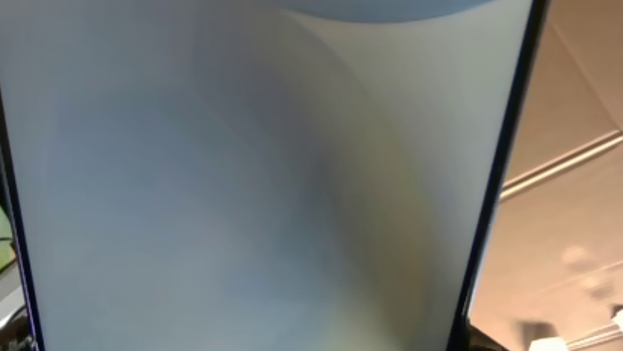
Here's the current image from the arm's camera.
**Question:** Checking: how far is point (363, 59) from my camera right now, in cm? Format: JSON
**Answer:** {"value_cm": 6.7}

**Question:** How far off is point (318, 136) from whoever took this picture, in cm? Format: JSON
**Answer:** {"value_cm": 7.0}

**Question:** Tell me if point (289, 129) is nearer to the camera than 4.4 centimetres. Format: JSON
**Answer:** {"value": false}

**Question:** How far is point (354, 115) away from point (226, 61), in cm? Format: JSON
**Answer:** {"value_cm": 1.9}

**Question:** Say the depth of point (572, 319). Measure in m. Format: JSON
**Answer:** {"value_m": 0.946}

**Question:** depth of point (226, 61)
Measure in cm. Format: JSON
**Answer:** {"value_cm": 6.5}

